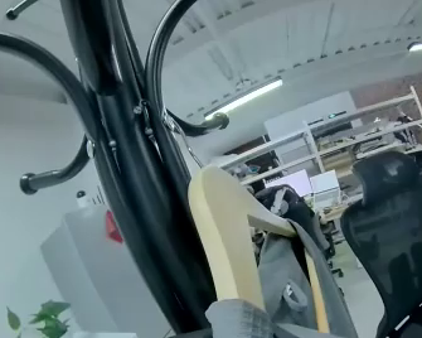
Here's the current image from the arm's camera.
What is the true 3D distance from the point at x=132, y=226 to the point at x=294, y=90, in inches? The distance is about 148.5 inches.
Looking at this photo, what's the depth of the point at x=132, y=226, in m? That's 0.113 meters.
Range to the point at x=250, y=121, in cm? It's about 358.7 centimeters away.
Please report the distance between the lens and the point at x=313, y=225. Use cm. 141.5 centimeters from the camera.
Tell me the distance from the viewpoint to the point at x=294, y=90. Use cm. It's 324.5 centimeters away.
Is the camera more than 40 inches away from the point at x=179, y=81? yes
